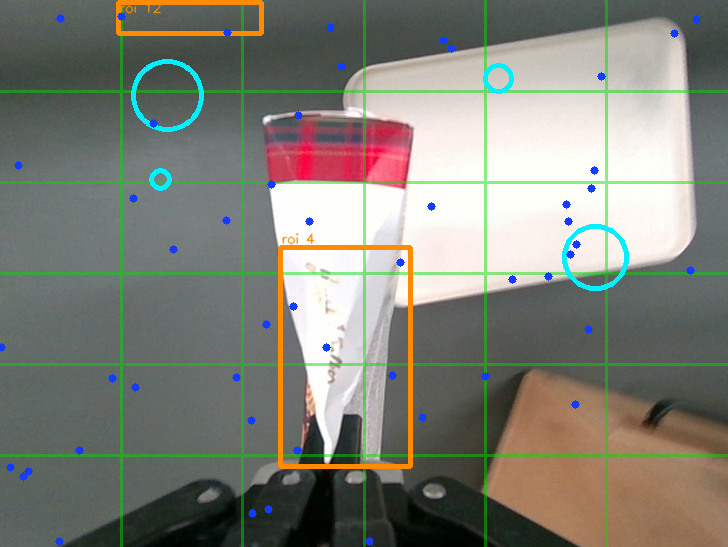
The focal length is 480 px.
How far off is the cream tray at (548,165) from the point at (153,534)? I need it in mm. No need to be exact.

547 mm

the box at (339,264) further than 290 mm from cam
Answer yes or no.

no

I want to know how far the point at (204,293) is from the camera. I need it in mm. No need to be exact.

550 mm

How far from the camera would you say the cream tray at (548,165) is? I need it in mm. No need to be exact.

547 mm

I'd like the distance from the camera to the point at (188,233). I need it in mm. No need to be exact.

540 mm

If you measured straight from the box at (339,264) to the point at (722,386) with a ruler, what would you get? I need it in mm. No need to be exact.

665 mm

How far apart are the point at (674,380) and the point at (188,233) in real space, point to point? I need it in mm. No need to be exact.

614 mm

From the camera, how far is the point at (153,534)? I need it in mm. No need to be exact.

94 mm

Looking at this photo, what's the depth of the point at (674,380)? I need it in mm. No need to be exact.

591 mm

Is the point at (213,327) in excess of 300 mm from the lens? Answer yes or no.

yes

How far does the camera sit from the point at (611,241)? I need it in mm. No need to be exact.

562 mm

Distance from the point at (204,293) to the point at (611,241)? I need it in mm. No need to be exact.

478 mm

